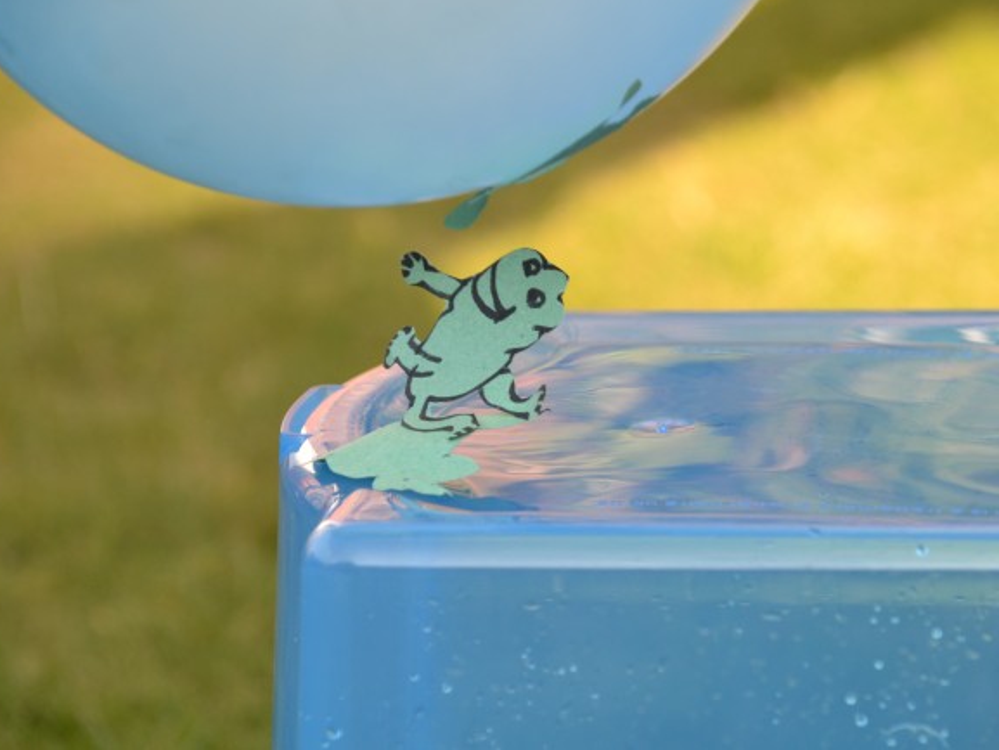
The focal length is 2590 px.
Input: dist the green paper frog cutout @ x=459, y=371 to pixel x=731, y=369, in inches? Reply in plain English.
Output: Measured in 3D, the distance from the green paper frog cutout @ x=459, y=371 to pixel x=731, y=369 is 3.2 in.
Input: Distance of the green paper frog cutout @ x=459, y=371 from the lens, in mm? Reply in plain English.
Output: Seen from the camera, the green paper frog cutout @ x=459, y=371 lies at a depth of 457 mm.
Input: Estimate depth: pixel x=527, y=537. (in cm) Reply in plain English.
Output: From the viewpoint of this photo, pixel x=527, y=537 is 42.5 cm away.
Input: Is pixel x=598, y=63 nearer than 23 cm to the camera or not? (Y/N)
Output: N
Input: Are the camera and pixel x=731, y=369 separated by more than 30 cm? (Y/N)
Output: Y
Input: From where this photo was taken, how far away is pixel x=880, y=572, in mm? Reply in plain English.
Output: Measured from the camera, pixel x=880, y=572 is 421 mm away.
